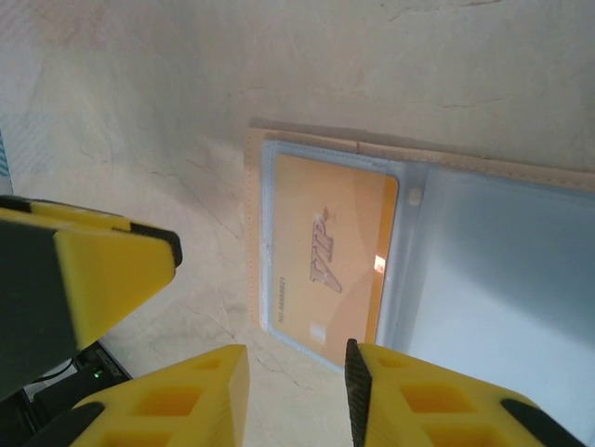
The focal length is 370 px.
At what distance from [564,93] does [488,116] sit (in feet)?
0.059

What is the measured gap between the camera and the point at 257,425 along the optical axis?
23.1 centimetres

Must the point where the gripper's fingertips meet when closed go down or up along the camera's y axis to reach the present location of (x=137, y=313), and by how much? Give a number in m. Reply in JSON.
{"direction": "down", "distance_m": 0.040}

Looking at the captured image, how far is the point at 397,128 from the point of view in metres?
0.124

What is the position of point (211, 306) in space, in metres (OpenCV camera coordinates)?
(-0.051, 0.052, 0.230)

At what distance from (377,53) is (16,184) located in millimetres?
503

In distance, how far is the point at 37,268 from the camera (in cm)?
10.1

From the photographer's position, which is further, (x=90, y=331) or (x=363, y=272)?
(x=363, y=272)

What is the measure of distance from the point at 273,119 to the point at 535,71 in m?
0.096

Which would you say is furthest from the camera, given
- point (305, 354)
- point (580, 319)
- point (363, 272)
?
point (305, 354)

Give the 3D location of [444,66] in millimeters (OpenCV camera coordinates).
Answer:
(46, -48, 109)

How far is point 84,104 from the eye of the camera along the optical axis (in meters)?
0.273

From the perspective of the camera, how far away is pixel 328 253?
0.474 ft

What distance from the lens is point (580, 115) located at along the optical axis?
0.092m

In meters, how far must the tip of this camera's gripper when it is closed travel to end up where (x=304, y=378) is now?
0.106

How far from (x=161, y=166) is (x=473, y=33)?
7.16 inches

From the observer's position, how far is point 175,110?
20.1 centimetres

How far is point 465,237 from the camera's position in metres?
0.108

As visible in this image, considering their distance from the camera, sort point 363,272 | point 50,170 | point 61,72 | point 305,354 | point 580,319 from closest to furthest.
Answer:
point 580,319, point 363,272, point 305,354, point 61,72, point 50,170

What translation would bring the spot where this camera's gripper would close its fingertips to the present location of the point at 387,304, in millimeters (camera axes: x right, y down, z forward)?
(33, -6, 40)

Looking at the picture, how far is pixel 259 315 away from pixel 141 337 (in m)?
0.178

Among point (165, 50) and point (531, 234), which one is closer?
point (531, 234)

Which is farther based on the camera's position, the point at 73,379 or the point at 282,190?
the point at 73,379

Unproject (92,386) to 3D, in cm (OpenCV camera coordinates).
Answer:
(-20.0, 16.0, 36.0)

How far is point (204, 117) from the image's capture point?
0.614ft

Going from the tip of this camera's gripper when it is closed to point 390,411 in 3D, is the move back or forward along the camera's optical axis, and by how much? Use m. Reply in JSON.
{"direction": "back", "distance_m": 0.033}

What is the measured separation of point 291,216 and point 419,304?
0.061m
